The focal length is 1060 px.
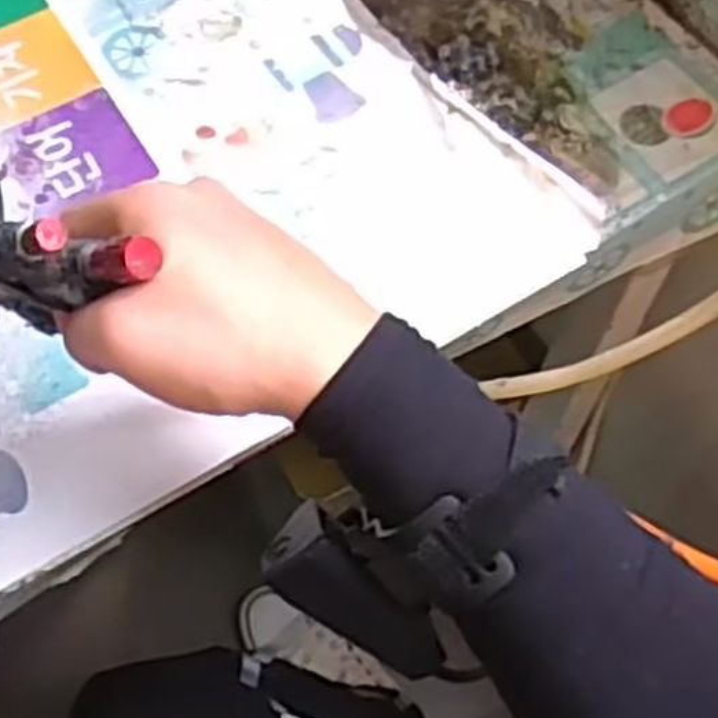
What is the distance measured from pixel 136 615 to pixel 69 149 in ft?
2.510

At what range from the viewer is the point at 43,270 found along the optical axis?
1.156 feet

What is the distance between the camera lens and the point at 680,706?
350 mm

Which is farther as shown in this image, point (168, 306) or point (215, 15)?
point (215, 15)

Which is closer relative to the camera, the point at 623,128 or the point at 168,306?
the point at 168,306

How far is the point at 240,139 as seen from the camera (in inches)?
22.08

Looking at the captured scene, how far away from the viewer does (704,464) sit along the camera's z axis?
35.76 inches

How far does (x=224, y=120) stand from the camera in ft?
1.856

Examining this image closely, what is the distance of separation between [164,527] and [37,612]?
163 mm

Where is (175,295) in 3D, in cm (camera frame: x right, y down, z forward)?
(-5.9, -2.1, 33.6)

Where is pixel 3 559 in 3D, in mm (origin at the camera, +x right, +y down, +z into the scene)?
(-153, 86, 454)

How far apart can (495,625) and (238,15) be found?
393 millimetres

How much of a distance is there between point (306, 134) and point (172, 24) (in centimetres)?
11.4

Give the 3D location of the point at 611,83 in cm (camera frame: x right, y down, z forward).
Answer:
(14.1, -15.4, 58.9)

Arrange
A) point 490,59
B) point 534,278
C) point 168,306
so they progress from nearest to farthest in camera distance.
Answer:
point 168,306 < point 534,278 < point 490,59

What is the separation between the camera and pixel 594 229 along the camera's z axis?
0.536m

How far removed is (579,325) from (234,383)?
1.494ft

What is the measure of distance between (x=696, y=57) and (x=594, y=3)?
0.066 m

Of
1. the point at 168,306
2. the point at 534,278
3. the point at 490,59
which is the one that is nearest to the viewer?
the point at 168,306

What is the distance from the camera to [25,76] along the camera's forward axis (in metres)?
0.577

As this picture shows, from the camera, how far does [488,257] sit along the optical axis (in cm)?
53.3

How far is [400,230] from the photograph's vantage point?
0.542 m
